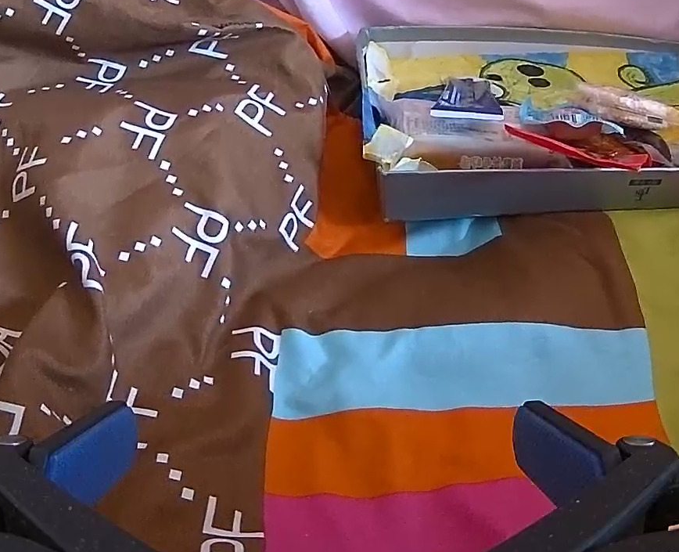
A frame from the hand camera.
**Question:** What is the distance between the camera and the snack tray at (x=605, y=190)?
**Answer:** 13.1 inches.

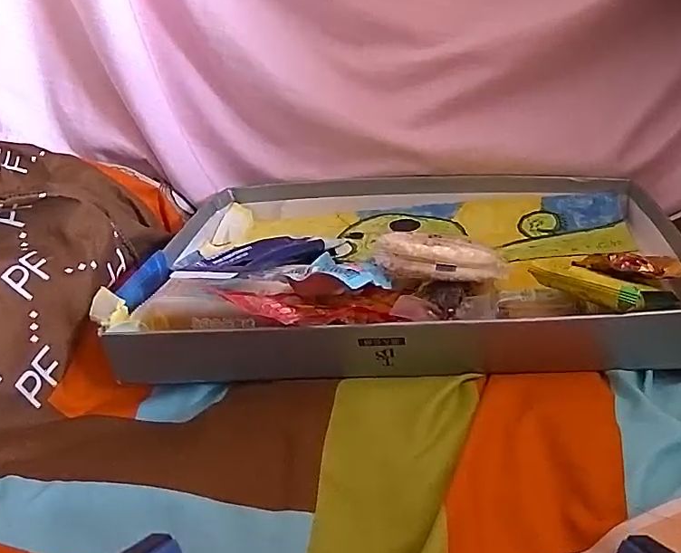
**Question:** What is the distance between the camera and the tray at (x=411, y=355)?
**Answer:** 13.5 inches.

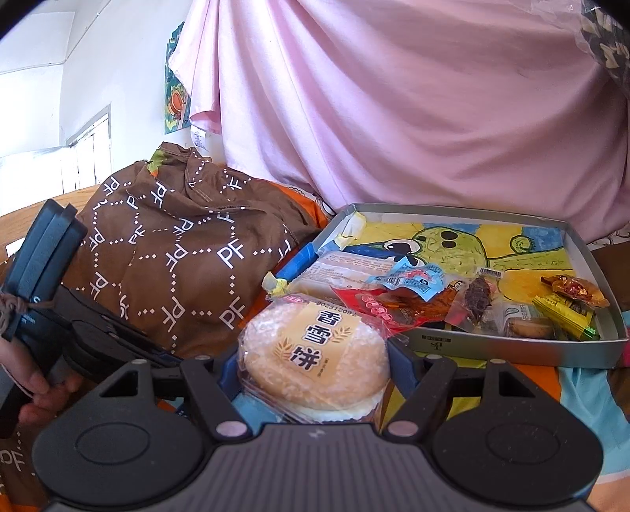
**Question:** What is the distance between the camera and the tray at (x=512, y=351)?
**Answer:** 7.3 inches.

